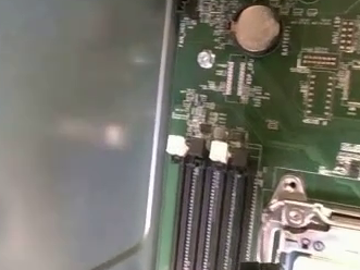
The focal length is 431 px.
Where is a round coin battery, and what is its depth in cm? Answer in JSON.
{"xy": [257, 29], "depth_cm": 18.4}
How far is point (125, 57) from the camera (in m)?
0.173
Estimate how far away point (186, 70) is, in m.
0.202
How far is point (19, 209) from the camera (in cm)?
13.0
